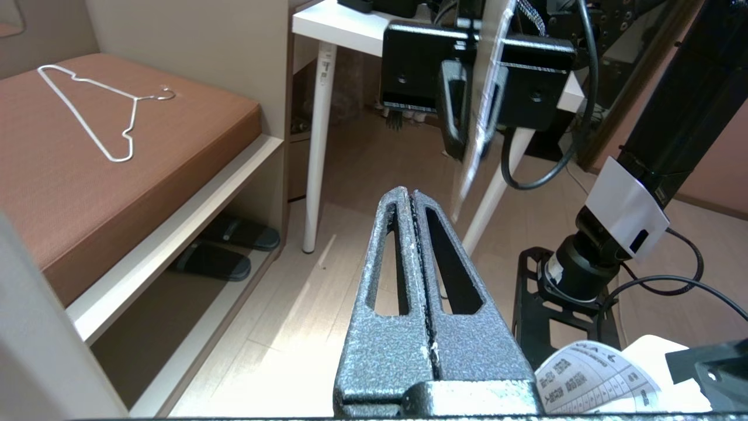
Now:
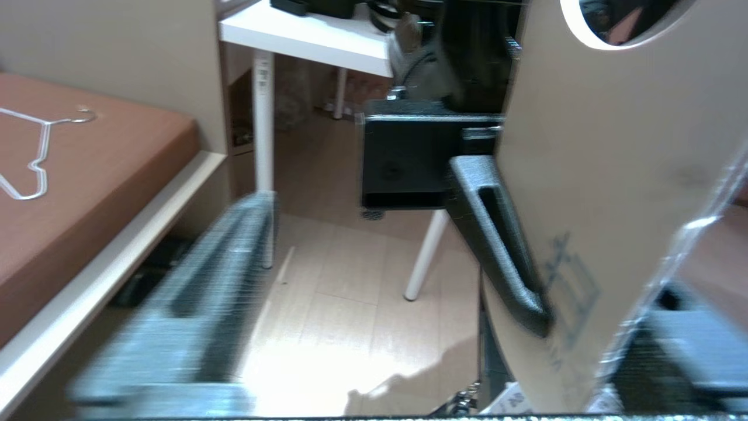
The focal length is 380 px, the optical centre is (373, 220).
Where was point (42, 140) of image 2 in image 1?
[132, 112]
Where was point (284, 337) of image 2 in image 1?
[320, 318]
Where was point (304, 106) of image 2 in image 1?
[356, 102]
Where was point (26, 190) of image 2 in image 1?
[117, 154]
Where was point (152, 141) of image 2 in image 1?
[222, 120]
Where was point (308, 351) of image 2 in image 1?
[342, 333]
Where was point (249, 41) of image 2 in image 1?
[316, 33]
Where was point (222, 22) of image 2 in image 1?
[294, 15]
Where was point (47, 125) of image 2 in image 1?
[135, 100]
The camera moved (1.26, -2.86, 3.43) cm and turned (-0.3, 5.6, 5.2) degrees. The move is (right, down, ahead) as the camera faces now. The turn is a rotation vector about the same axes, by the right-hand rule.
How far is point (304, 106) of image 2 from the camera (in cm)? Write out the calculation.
Same point in image 1: (356, 102)
Lens distortion: small
Without the rotation = (356, 102) rotated by (0.3, -5.6, -5.2) degrees = (308, 102)
Shift in x = 308 - 304 = 4 px, too small to triangulate
Depth by eye ≈ 187.8 cm
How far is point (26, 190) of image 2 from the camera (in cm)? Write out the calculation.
Same point in image 1: (117, 154)
Lens distortion: small
Without the rotation = (117, 154) rotated by (0.3, -5.6, -5.2) degrees = (53, 174)
Shift in x = 53 - 26 = 27 px
Pixels from centre = 53 - 373 = -320 px
Depth = (focal length × move right - pixels from centre × move ahead) / shift = (380 × 1.26 - (-320) × 3.43) / 27 = (478.8 - (-1097.6)) / 27 = 1576.4 / 27 = 58.4 cm
